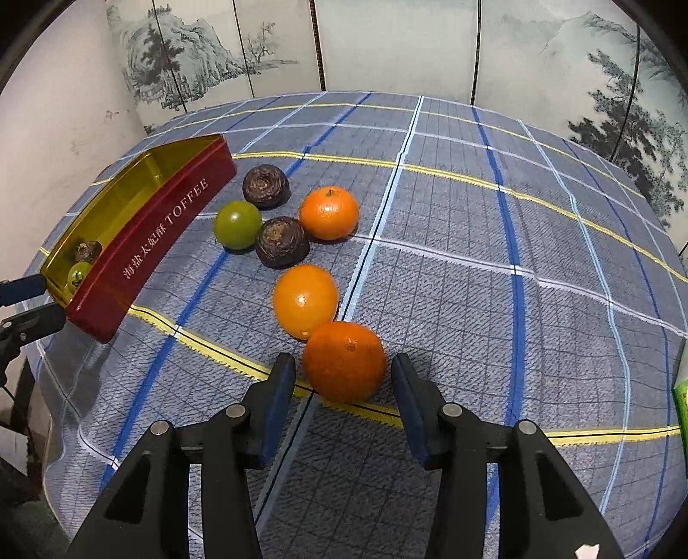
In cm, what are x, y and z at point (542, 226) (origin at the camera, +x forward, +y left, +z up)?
(18.1, -17.9, 5.8)

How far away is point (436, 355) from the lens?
0.430 ft

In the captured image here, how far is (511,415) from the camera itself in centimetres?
10.6

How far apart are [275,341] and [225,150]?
0.215 m

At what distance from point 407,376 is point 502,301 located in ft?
0.307

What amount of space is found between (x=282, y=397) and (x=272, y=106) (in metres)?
0.548

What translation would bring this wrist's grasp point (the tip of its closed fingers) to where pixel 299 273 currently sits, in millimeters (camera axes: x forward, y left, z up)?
(2, 22, 46)

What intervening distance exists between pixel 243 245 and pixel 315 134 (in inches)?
8.57

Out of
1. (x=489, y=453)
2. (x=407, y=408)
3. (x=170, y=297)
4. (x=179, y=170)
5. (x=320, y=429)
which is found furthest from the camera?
(x=179, y=170)

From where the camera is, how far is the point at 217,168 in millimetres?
230

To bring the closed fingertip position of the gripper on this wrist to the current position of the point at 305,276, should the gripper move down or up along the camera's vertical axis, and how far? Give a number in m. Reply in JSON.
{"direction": "up", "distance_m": 0.044}

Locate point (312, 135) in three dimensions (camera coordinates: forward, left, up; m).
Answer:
(0.300, 0.038, 0.204)

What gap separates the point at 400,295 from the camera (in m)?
0.155

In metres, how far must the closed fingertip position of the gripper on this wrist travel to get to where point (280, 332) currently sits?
0.042

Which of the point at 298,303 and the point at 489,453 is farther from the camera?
the point at 298,303

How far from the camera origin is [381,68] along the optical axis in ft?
1.973

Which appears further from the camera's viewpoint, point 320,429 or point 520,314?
point 520,314

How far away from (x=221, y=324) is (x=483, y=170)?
28.3 cm

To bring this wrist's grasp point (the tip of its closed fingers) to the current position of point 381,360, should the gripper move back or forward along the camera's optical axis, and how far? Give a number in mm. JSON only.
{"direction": "back", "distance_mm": 18}

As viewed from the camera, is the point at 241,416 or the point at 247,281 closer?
the point at 241,416

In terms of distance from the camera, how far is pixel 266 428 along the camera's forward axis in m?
0.071

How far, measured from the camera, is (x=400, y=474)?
99 millimetres

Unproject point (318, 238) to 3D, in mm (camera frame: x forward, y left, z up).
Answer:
(185, 17, 38)

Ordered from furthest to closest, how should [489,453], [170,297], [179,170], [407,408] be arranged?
[179,170] → [170,297] → [407,408] → [489,453]

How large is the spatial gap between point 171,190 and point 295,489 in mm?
238

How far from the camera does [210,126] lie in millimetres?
411

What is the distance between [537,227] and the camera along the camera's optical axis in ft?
0.594
